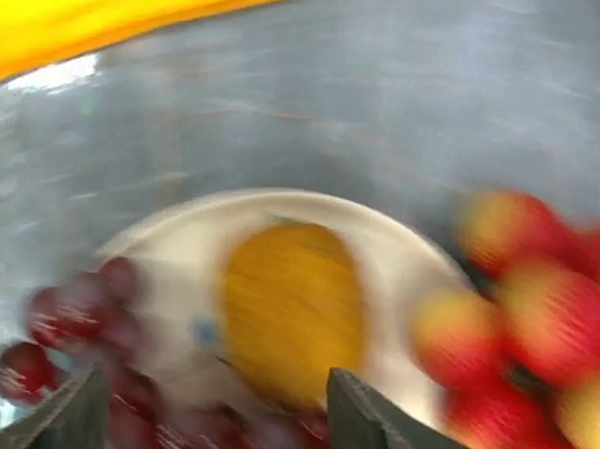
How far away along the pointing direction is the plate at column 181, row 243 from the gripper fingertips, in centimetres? 8.4 centimetres
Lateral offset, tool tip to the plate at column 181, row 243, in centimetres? 1.4 centimetres left
